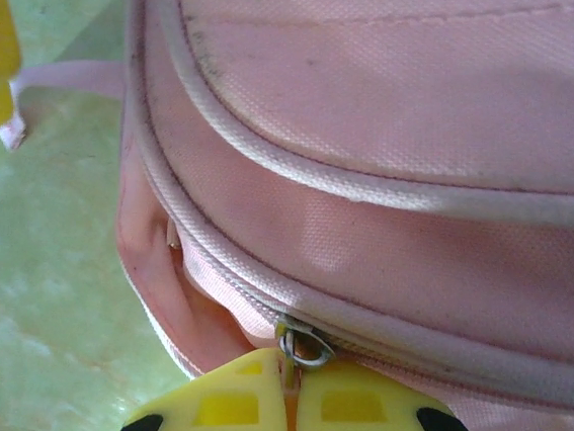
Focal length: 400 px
Query: Distance from camera to pixel column 524, row 281: does it exceed 0.098 m?
Result: Nope
Query: Tell me the distance from the viewpoint to pixel column 275, row 256. [meters] Tell me briefly.
Result: Around 0.079 m.
Query: Out of pixel column 101, row 28 and pixel column 364, row 157, which one is the farther away? Tell me briefly.
Result: Pixel column 101, row 28 is further away.
Query: Say how far pixel column 119, row 148 is from pixel column 36, row 390. [meters] Tell me briefly.
Result: About 0.128 m apart.
Query: Between pixel column 101, row 28 and pixel column 275, row 256, what's the distance? [meters] Tell me briefly.
Result: Best guess: 0.204 m.
